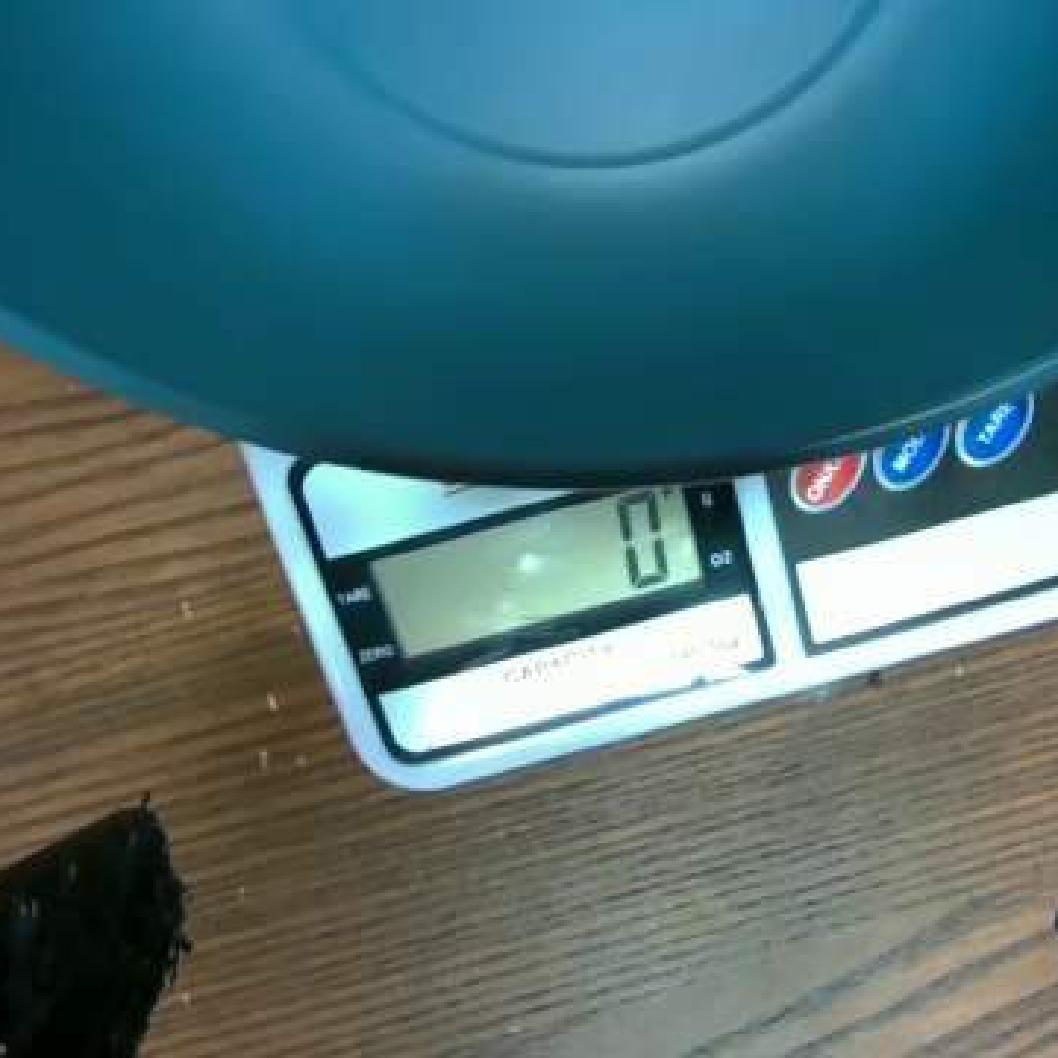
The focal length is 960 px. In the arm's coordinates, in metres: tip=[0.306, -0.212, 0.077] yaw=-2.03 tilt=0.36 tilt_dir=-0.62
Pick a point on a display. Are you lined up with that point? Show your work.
Display: pixel (556, 574)
Going straight down, the gripper lands at: (618, 689)
Gap right in the picture ~ -0.010 m
Gap up in the picture ~ 0.021 m
Picture right, in the arm's axes = (cos(yaw), sin(yaw)) = (cos(-2.03), sin(-2.03)) = (-0.443, -0.896)
Picture up, in the arm's axes = (-sin(yaw), cos(yaw)) = (0.896, -0.443)
Move = gap right * picture right + gap up * picture up = -0.010 * (-0.443, -0.896) + 0.021 * (0.896, -0.443) = (0.023, 0.000) m
Goal = tip + move = (0.306, -0.212) + (0.023, 0.000) = (0.329, -0.212) m
Length of the move = sqrt(0.023**2 + 0.000**2) = 0.023 m
Lined up (within 0.02 m)? 0.023 >= 0.02, so no
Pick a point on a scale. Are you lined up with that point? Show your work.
Scale: pixel (971, 559)
Going straight down, the gripper lands at: (618, 689)
Gap right in the picture ~ 0.060 m
Gap up in the picture ~ 0.023 m
Picture right, in the arm's axes = (cos(yaw), sin(yaw)) = (cos(-2.03), sin(-2.03)) = (-0.443, -0.896)
Picture up, in the arm's axes = (-sin(yaw), cos(yaw)) = (0.896, -0.443)
Move = gap right * picture right + gap up * picture up = 0.060 * (-0.443, -0.896) + 0.023 * (0.896, -0.443) = (-0.006, -0.064) m
Goal = tip + move = (0.306, -0.212) + (-0.006, -0.064) = (0.300, -0.276) m
Length of the move = sqrt((-0.006)**2 + (-0.064)**2) = 0.064 m
Lined up (within 0.02 m)? 0.064 >= 0.02, so no
